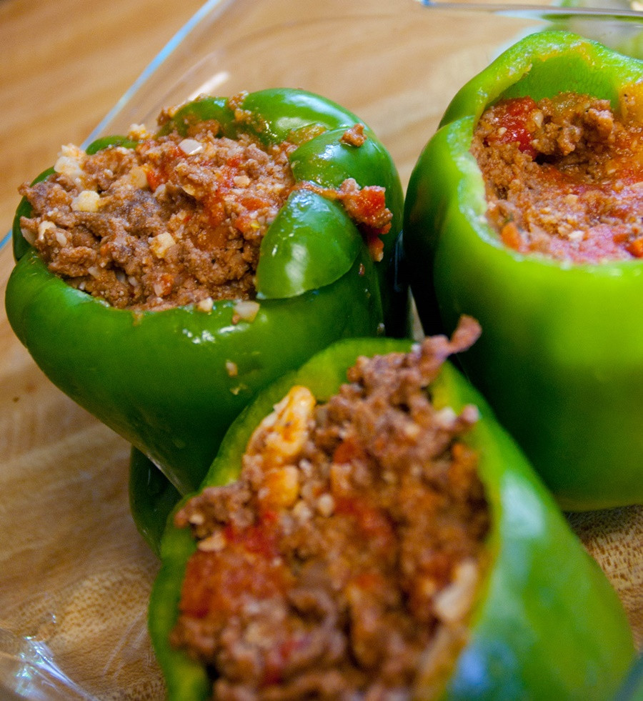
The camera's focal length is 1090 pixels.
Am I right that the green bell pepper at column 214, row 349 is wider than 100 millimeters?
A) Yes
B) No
B
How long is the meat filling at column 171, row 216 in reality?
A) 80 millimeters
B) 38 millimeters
A
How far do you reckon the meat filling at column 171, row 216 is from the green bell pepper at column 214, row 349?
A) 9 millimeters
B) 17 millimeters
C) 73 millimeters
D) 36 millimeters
D
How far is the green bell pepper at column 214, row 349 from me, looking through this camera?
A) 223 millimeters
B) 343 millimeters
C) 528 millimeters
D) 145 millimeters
A
